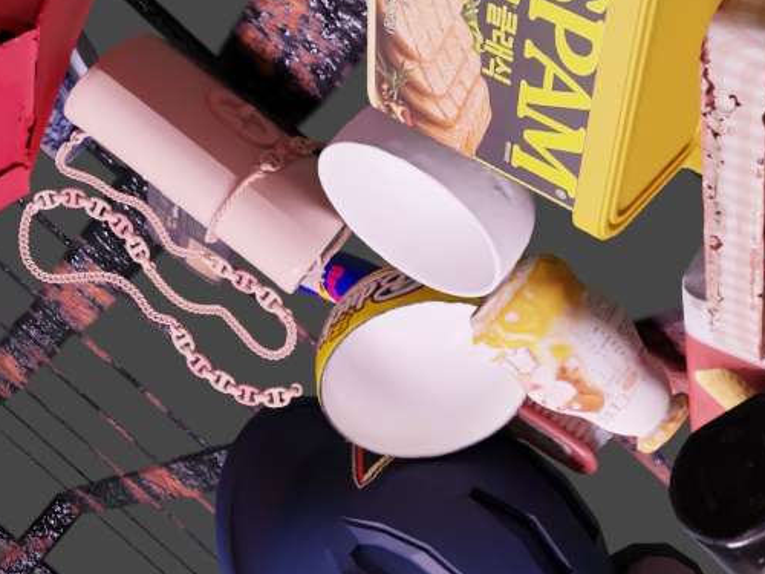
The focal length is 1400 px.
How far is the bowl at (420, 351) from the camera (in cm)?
78.2
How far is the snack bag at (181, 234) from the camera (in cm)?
97.3
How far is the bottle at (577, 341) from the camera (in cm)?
69.1
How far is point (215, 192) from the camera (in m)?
0.71
